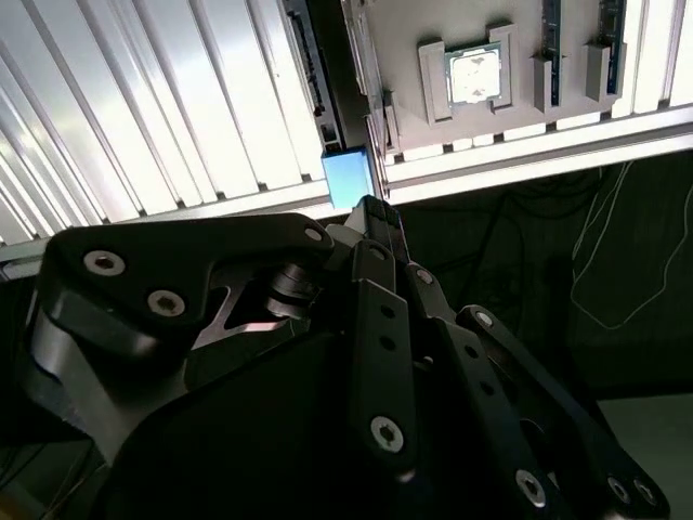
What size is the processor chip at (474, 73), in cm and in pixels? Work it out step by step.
Real size ≈ 3.6 cm
Endpoints: (447, 76), (500, 72)
Apparent size = √((500 - 447)² + (76 - 72)²) = 53 px
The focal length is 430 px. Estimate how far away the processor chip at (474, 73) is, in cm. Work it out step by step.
Depth = focal length · real size / apparent size = 430 · 3.6 / 53 = 29.2 cm
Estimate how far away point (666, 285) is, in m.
1.394
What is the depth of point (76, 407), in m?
0.071
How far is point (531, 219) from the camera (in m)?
1.284
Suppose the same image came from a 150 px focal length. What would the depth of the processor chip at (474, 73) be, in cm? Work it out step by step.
Depth = focal length · real size / apparent size = 150 · 3.6 / 53 = 10.2 cm
